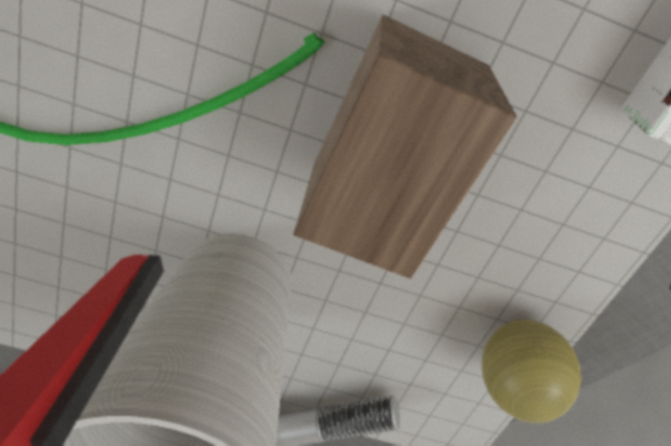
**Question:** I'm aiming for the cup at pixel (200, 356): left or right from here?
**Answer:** Left.

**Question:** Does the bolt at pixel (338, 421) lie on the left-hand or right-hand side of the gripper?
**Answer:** Left.

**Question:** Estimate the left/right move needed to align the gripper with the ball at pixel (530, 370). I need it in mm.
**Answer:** Right: 65 millimetres.

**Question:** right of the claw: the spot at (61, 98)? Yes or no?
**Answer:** No.

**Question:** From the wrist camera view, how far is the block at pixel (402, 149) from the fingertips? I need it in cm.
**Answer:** 7 centimetres.

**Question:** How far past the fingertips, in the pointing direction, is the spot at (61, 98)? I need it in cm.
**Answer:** 13 centimetres.

